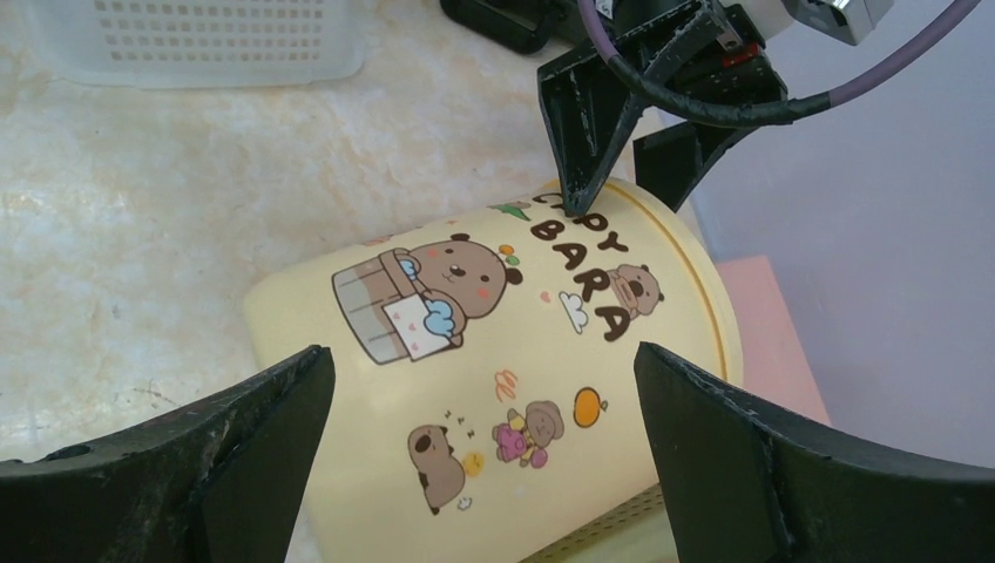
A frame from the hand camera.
Input: What's the remaining forward stroke to the white basket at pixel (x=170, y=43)?
Output: 328 millimetres from the fingertips.
Input: Under 64 millimetres from my fingertips to the yellow container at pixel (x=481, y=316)?
Output: no
Input: The white basket is to the right of the end effector, true?
Output: no
